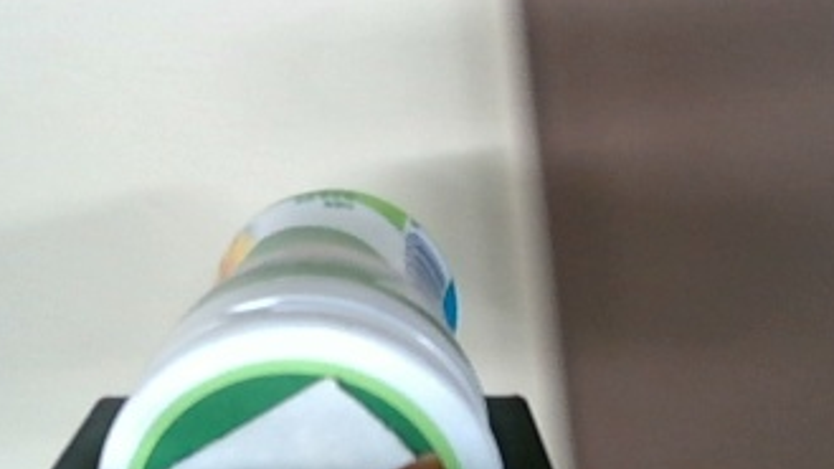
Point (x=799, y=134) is 0.00 m above the table.
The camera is 0.28 m above the table.
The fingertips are 0.14 m off the table.
